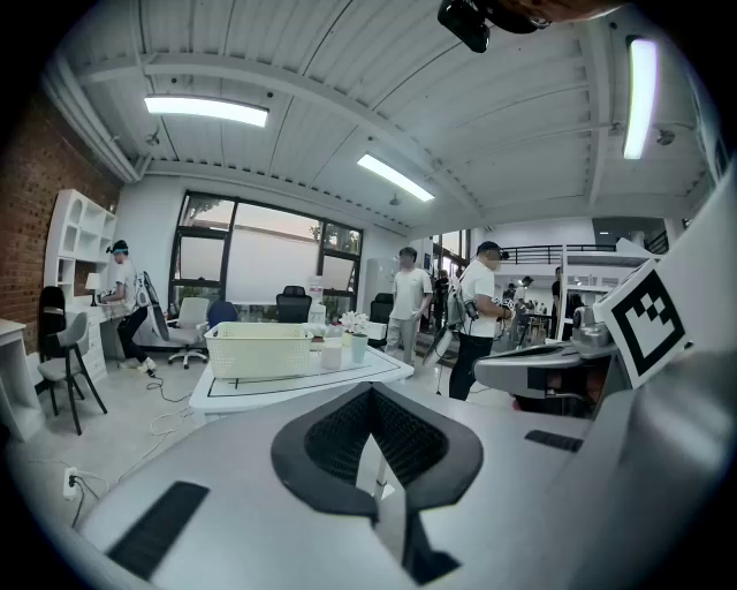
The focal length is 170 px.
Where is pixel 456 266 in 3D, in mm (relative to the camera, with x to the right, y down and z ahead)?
(3278, -1170, 6027)

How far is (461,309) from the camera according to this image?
1.379m

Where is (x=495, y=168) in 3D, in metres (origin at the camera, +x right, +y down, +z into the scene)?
(1.655, -1.687, 1.654)

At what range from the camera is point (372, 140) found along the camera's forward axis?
1.595 metres

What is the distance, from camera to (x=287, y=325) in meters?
0.742

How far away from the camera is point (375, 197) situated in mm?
2923

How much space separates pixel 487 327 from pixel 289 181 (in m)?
3.413

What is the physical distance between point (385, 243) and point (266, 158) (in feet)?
9.265

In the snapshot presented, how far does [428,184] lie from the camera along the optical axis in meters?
2.337

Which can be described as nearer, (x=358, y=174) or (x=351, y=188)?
(x=358, y=174)

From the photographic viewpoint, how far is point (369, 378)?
2.014ft

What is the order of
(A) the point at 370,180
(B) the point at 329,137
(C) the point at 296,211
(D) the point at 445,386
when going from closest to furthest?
(B) the point at 329,137, (D) the point at 445,386, (A) the point at 370,180, (C) the point at 296,211

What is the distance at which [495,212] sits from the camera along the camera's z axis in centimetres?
254.3

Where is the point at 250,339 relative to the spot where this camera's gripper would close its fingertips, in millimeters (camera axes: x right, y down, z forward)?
(-363, 71, 349)

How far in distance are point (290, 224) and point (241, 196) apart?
1000 millimetres

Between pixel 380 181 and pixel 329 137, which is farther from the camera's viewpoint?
pixel 380 181

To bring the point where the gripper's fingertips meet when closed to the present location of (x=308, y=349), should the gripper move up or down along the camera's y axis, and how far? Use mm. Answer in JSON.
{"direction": "down", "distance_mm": 124}

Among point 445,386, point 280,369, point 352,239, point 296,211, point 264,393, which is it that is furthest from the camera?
point 352,239

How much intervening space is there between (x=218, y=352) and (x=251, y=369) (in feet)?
0.380

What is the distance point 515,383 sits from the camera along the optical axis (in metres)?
0.110

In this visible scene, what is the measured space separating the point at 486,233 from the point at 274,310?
26.937ft

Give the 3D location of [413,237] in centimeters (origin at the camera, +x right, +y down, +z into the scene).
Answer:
(111.7, -148.1, 407.6)

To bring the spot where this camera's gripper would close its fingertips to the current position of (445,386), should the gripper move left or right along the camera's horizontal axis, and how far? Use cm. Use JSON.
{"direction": "right", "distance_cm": 101.1}

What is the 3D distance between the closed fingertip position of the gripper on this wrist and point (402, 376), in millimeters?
640

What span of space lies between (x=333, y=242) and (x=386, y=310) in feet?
5.986

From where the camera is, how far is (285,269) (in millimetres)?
2963

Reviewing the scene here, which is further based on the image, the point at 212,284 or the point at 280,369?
the point at 212,284
